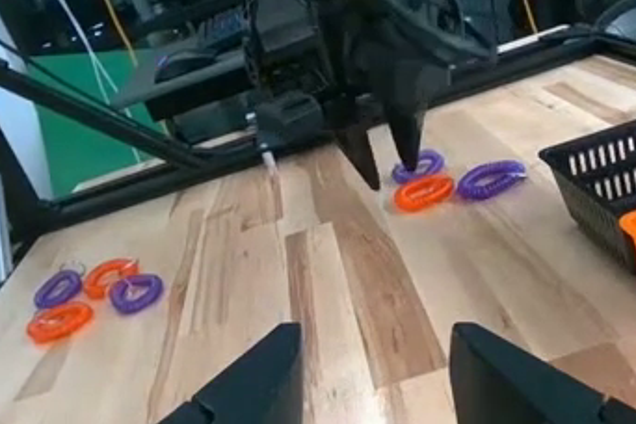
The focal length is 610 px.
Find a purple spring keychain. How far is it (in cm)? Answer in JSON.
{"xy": [493, 177], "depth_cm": 51.0}
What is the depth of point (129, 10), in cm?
355.5
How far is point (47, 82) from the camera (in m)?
0.70
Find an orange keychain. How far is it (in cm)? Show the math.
Position in the image: (426, 188)
Opposite edges: (395, 204), (452, 181)
Size in pixels = √((452 - 395)² + (204 - 181)²) = 61 px
Real size ≈ 5.4 cm
Distance = focal length × real size / size in pixels = 610 × 5.4 / 61 = 54.0 cm
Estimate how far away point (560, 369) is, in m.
0.31
